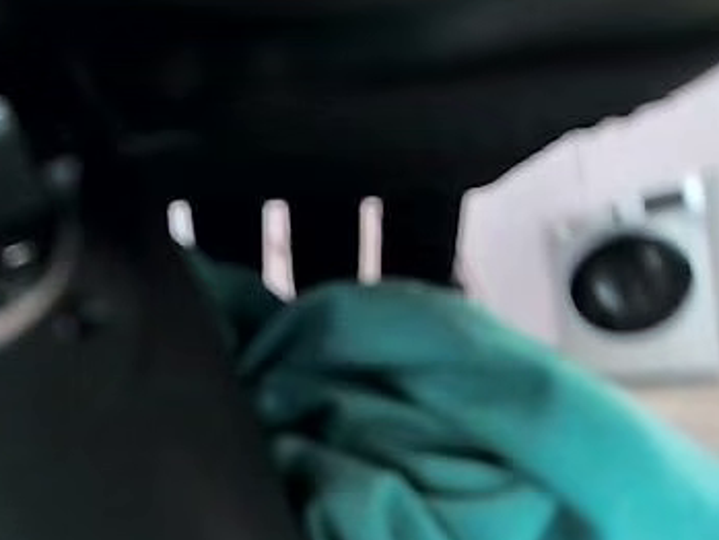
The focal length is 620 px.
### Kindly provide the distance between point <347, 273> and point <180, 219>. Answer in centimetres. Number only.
3

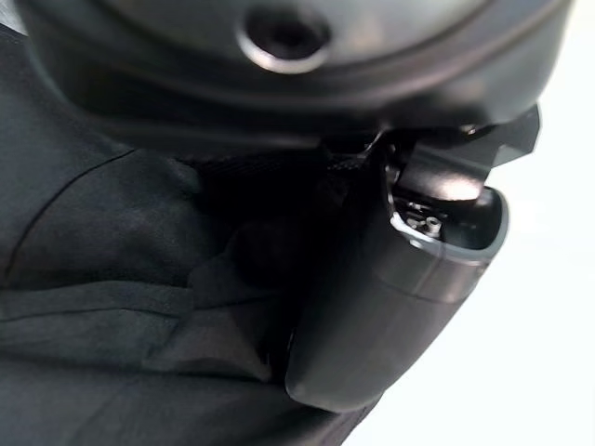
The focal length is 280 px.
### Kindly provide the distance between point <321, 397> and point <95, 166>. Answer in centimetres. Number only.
12

